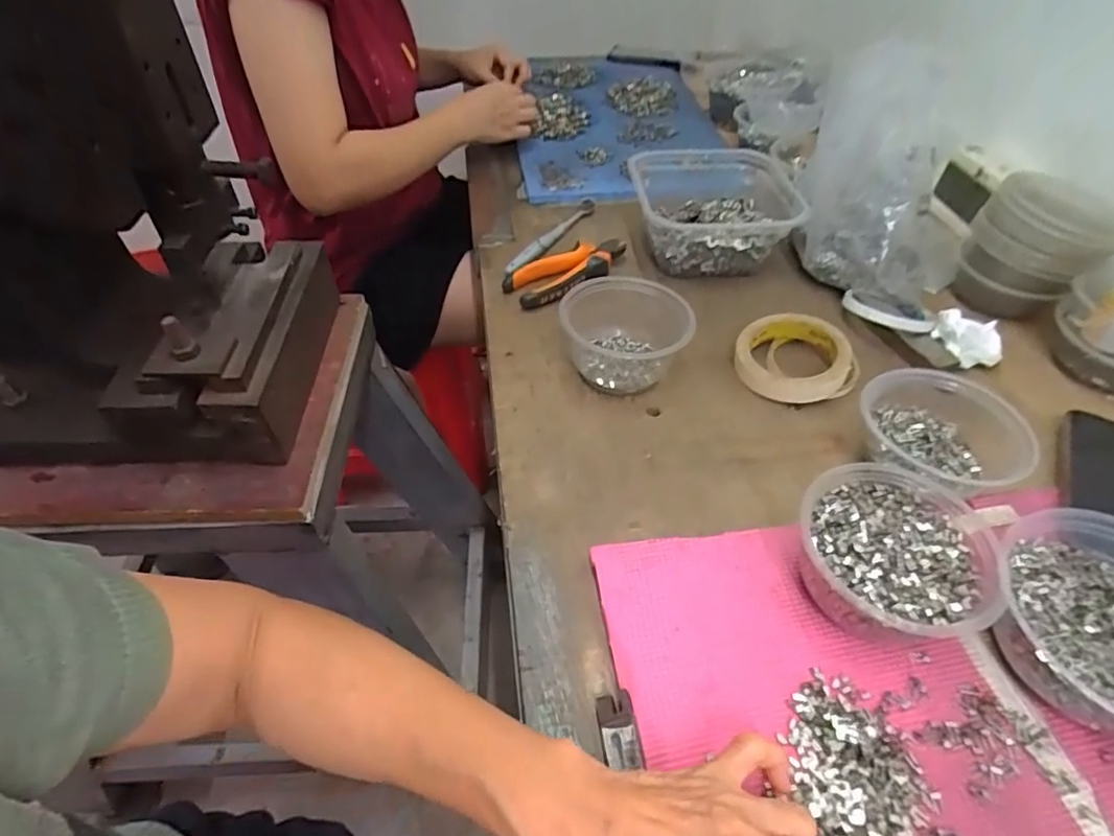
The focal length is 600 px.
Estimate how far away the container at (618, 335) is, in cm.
54.8
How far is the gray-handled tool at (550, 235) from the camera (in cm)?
70.2
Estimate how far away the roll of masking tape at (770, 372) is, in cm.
55.5
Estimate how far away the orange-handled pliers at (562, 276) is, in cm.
64.8
